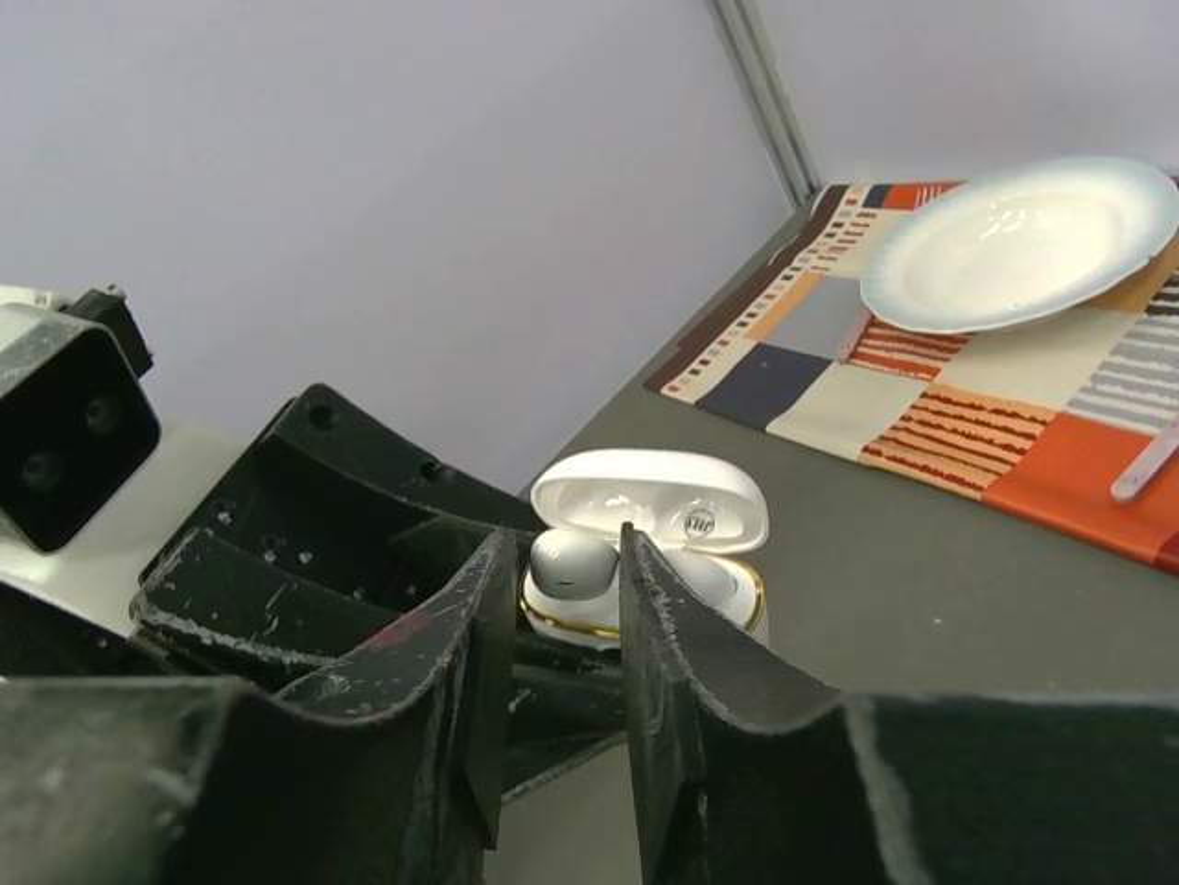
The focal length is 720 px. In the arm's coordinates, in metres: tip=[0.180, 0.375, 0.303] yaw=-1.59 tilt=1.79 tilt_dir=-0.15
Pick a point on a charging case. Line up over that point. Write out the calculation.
Charging case: pixel (697, 506)
Where the gripper would land: (575, 551)
Offset right in the image ≈ 0.026 m
Offset up in the image ≈ 0.007 m
Image right, in the arm's axes = (cos(yaw), sin(yaw)) = (cos(-1.59), sin(-1.59)) = (-0.019, -1.000)
Image up, in the arm's axes = (-sin(yaw), cos(yaw)) = (1.000, -0.019)
Move = offset right × image right + offset up × image up = 0.026 × (-0.019, -1.000) + 0.007 × (1.000, -0.019) = (0.007, -0.026) m
New position = tip + move = (0.180, 0.375) + (0.007, -0.026) = (0.187, 0.349) m
Length of the move = √(0.007² + (-0.026)²) = 0.027 m
Lined up already (within 0.02 m)? 0.027 ≥ 0.02, so no
